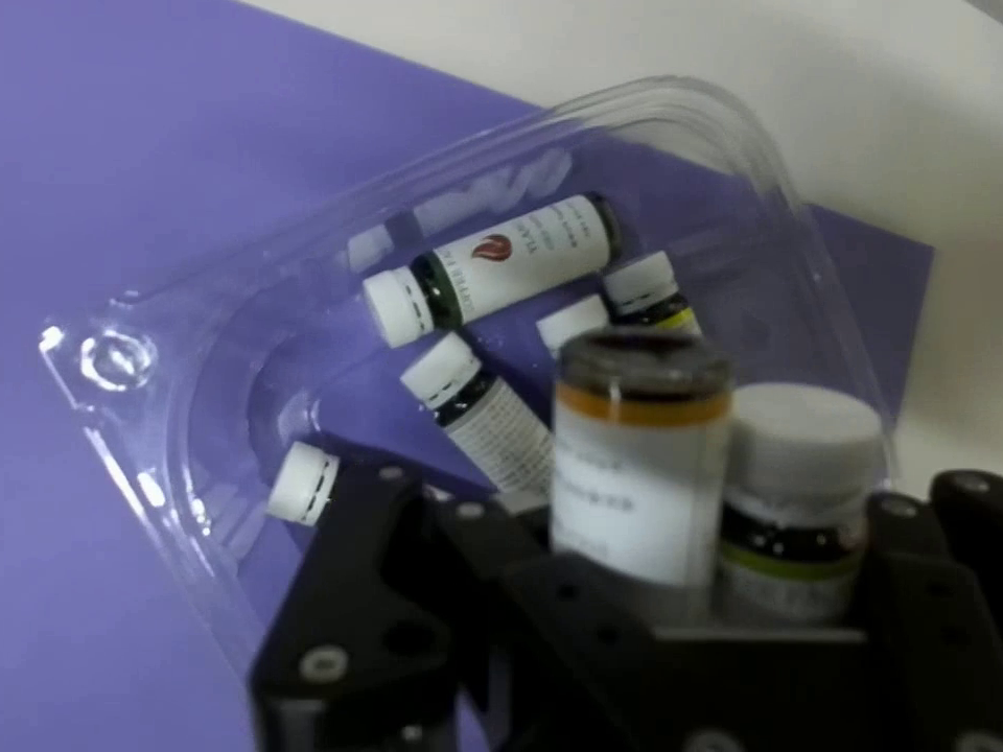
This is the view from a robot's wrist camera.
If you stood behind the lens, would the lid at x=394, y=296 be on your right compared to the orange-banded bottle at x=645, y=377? no
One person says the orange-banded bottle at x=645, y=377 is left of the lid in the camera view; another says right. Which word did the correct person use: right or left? right
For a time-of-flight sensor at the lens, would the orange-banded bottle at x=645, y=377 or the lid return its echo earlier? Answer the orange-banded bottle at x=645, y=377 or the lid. the orange-banded bottle
